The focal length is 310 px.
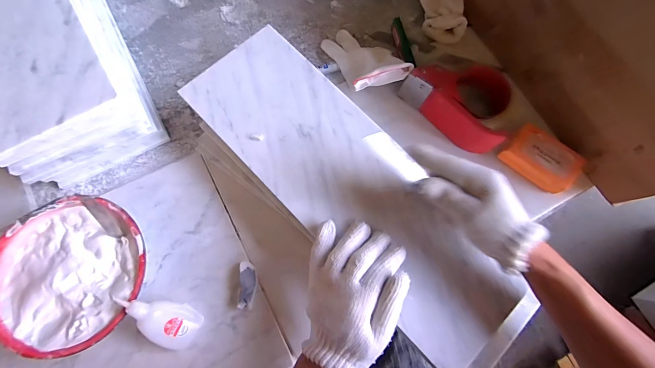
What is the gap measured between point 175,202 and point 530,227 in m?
0.410

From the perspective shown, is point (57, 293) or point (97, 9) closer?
point (57, 293)

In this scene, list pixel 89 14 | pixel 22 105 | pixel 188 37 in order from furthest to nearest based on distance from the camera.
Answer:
pixel 188 37
pixel 89 14
pixel 22 105

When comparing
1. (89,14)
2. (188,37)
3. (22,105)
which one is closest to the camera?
(22,105)

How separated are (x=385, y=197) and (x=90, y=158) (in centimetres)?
38.2

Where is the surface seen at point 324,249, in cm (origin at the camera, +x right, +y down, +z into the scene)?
(-0.4, 7.0, 33.0)

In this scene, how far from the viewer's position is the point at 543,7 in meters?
0.385

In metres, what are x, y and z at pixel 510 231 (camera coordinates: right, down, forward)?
(0.162, 0.042, 0.274)

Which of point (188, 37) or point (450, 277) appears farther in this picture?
point (188, 37)

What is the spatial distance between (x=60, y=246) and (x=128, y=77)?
0.751ft

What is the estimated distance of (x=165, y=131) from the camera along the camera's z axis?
17.20 inches

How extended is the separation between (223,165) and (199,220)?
80 mm

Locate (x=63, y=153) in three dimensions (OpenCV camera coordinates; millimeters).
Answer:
(-319, -37, 374)

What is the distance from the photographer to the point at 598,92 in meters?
0.371

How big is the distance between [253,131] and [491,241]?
0.928ft

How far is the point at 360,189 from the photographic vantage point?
365mm

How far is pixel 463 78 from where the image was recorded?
1.406 ft

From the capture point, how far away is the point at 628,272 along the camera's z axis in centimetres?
131.0

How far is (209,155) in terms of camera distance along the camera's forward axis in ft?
1.371

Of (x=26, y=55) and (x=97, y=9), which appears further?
(x=97, y=9)

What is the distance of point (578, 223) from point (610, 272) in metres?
0.285

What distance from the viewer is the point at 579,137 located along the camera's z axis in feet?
1.410

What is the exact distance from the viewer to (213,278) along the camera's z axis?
39.0cm
